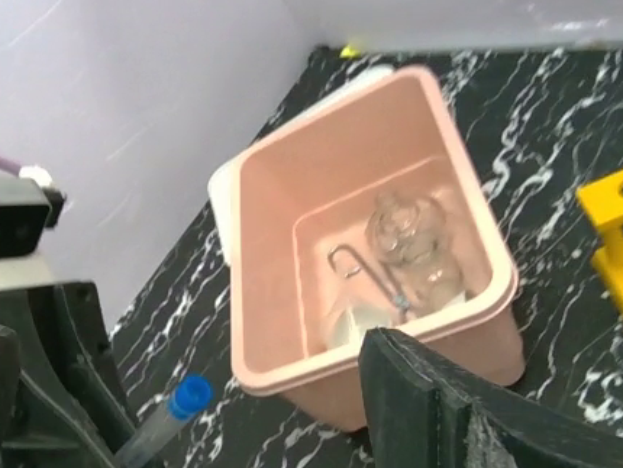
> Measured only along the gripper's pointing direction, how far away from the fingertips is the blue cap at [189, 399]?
Estimated 1.3 inches.
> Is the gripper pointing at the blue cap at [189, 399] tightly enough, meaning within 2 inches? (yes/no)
No.
